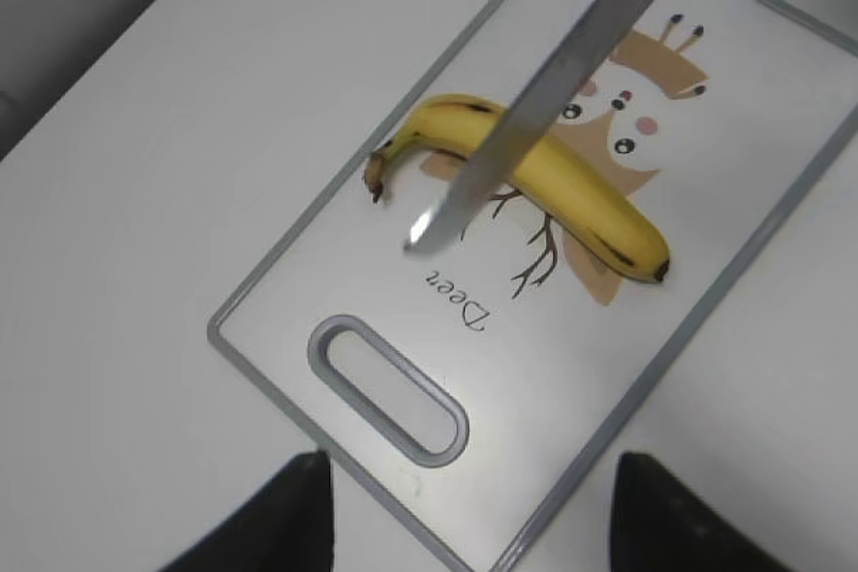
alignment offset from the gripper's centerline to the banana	Left 1 cm, up 4 cm.
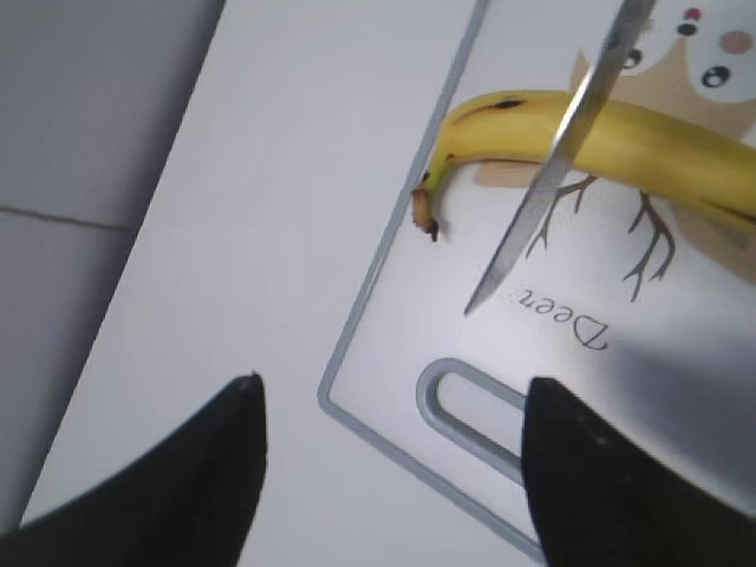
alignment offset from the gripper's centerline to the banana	Right 12 cm, up 3 cm.
